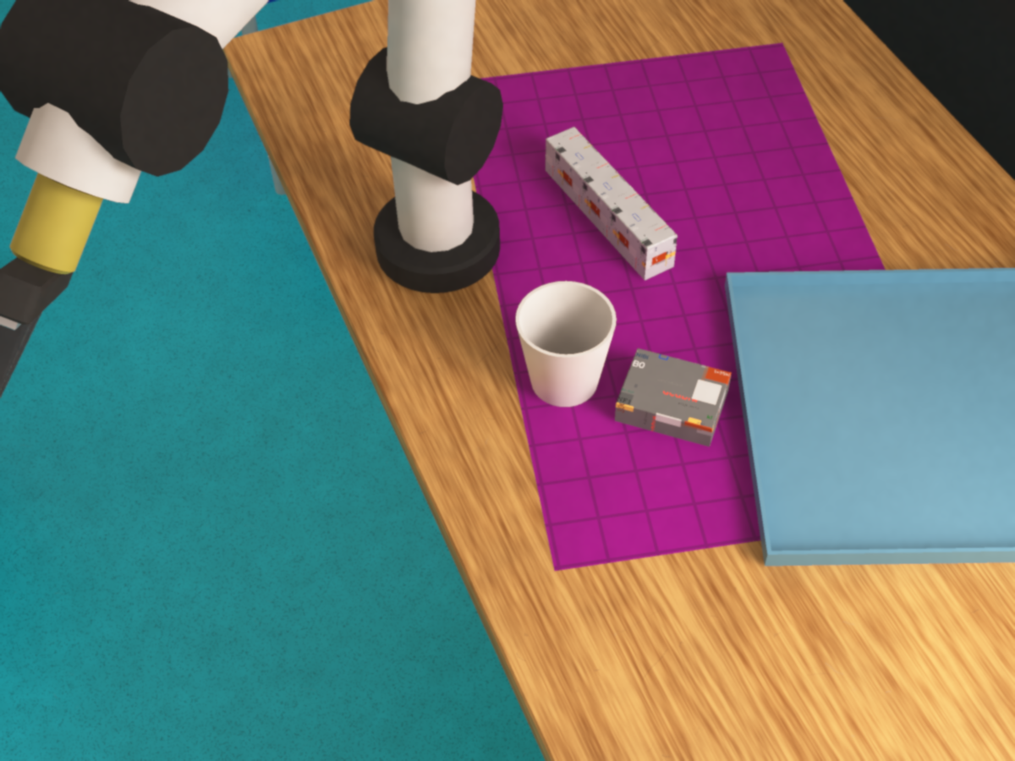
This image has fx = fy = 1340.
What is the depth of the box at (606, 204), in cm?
136.6
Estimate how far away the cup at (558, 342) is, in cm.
120.7
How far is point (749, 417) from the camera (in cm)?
117.9
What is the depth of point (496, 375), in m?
1.238
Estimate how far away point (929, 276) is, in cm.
128.6
